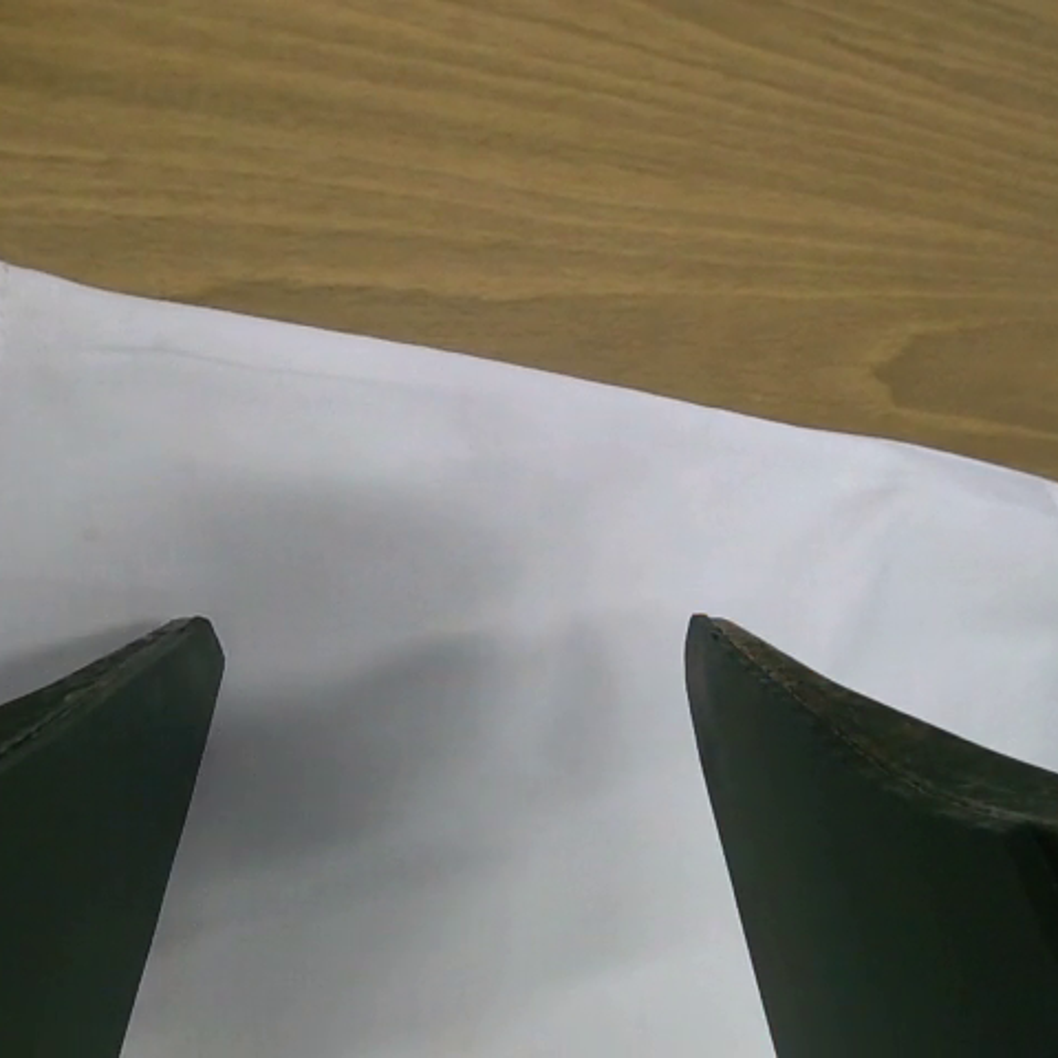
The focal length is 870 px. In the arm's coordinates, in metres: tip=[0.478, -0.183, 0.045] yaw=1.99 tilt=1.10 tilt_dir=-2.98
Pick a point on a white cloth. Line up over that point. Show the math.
White cloth: pixel (450, 556)
Spot straight below the gripper: (399, 641)
Gap right in the picture ≈ 0.011 m
Gap up in the picture ≈ 0.017 m
Picture right, in the arm's axes = (cos(yaw), sin(yaw)) = (cos(1.99), sin(1.99)) = (-0.407, 0.913)
Picture up, in the arm's axes = (-sin(yaw), cos(yaw)) = (-0.913, -0.407)
Move = gap right * picture right + gap up * picture up = 0.011 * (-0.407, 0.913) + 0.017 * (-0.913, -0.407) = (-0.020, 0.003) m
New position = tip + move = (0.478, -0.183) + (-0.020, 0.003) = (0.458, -0.180) m
Length of the move = sqrt((-0.020)^2 + 0.003^2) = 0.02022 m
Lined up before the move (within 0.02 m)? 0.02022 >= 0.02, so no
